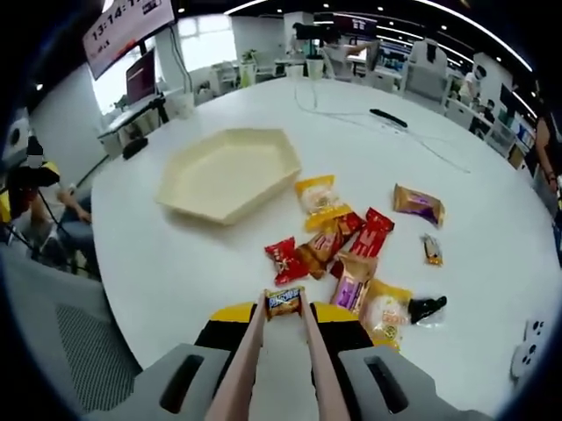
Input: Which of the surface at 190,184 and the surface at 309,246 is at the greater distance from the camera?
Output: the surface at 190,184
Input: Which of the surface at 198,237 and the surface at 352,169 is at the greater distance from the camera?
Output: the surface at 352,169
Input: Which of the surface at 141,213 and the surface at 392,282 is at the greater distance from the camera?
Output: the surface at 141,213
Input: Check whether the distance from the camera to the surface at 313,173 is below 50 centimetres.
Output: yes
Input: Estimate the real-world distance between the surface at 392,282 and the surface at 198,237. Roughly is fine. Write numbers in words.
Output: twenty-two centimetres
